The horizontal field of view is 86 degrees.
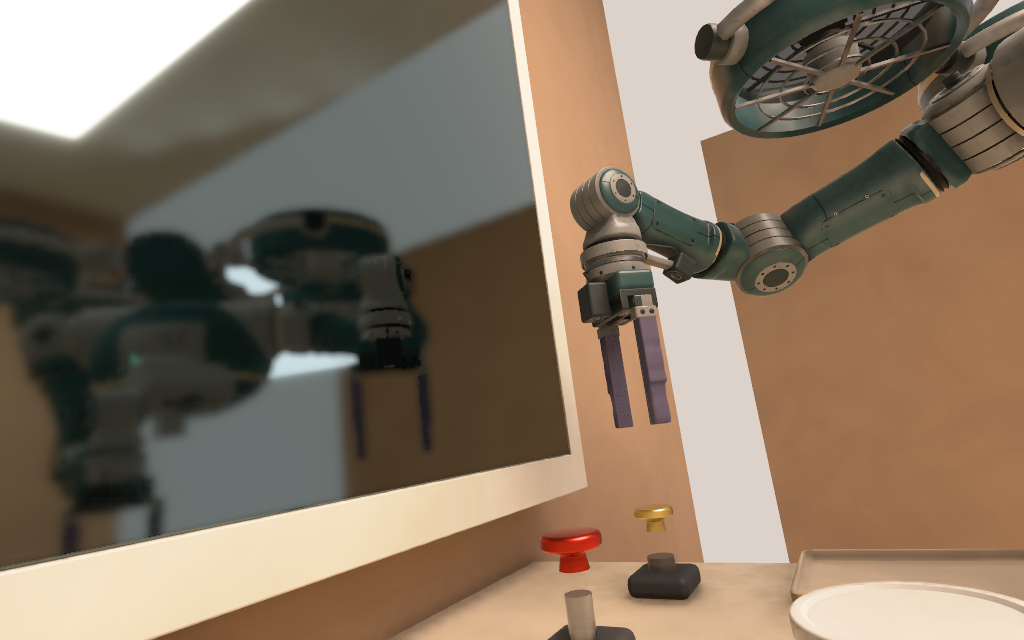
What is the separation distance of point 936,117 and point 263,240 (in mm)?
636

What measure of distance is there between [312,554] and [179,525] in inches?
3.79

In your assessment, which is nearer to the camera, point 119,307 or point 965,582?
point 119,307

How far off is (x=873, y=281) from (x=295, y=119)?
3.075m

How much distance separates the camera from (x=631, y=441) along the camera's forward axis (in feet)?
3.933

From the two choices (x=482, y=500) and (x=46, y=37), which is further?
(x=482, y=500)

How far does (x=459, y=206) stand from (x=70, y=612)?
496mm

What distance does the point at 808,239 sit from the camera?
614mm

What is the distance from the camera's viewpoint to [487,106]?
0.768 metres

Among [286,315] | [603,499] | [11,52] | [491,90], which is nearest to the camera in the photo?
[11,52]

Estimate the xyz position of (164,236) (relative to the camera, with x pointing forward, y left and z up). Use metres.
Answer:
(0.342, 0.217, 0.052)

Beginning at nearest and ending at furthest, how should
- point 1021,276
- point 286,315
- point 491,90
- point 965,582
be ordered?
point 286,315
point 965,582
point 491,90
point 1021,276

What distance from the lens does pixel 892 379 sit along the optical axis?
8.816 ft

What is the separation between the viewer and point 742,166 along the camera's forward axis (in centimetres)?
317.8

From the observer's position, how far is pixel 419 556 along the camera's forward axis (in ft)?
1.894

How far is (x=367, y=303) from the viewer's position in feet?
1.582

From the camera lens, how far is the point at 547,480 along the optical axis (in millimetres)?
686

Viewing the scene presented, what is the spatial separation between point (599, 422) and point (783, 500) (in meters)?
2.314

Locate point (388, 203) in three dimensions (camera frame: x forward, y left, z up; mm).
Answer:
(536, 121, 114)

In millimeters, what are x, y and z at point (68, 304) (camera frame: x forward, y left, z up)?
(290, 236, 8)

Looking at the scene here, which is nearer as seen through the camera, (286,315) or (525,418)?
(286,315)

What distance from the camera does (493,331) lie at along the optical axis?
654mm

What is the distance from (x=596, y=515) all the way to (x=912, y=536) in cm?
245.9
